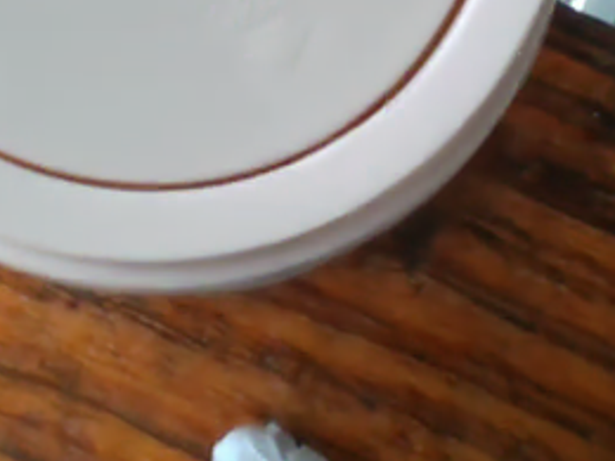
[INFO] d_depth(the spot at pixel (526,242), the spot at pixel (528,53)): 12.8 centimetres
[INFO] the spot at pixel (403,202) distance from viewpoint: 16.8 centimetres
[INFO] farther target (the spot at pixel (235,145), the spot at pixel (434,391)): the spot at pixel (434,391)
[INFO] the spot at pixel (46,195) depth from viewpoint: 15.3 centimetres
